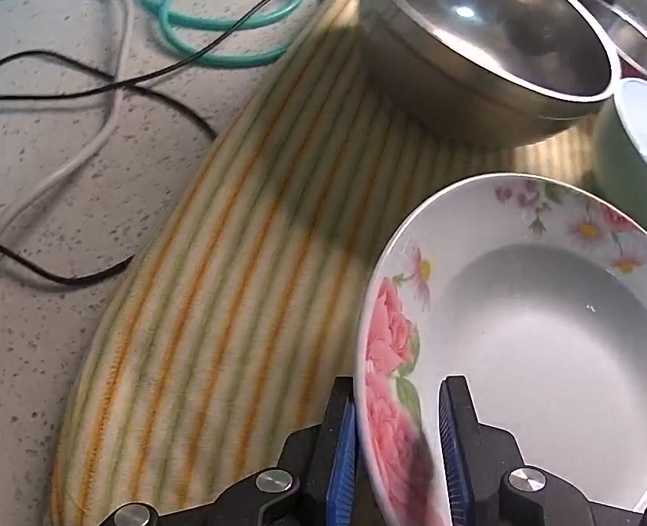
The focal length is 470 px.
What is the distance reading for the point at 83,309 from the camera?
0.192 m

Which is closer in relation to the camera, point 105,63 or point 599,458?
point 599,458

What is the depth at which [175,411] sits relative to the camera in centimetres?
15.8

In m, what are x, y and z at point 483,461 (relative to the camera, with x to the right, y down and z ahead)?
(0.030, 0.038, 0.081)

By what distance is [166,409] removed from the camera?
0.157 m

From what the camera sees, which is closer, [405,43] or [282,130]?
[405,43]

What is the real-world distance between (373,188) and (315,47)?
0.094m

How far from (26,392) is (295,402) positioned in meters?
0.120

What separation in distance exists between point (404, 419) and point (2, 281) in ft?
0.627

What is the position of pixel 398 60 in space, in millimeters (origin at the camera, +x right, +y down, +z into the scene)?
(30, -88, 190)

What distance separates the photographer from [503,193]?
0.162 metres

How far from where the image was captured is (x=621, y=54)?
23.7cm

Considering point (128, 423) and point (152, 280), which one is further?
point (152, 280)

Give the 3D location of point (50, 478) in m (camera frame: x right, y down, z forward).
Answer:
(-0.117, 0.086, 0.157)

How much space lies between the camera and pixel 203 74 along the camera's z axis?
0.266 meters

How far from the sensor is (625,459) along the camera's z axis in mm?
146

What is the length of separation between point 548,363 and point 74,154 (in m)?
0.246

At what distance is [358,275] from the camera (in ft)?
0.643

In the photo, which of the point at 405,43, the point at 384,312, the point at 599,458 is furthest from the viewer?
the point at 405,43

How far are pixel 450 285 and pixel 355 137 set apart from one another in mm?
108

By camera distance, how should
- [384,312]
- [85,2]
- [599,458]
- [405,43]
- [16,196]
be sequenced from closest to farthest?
1. [384,312]
2. [599,458]
3. [405,43]
4. [16,196]
5. [85,2]

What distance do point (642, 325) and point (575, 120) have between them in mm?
99

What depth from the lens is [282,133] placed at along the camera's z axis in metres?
0.220
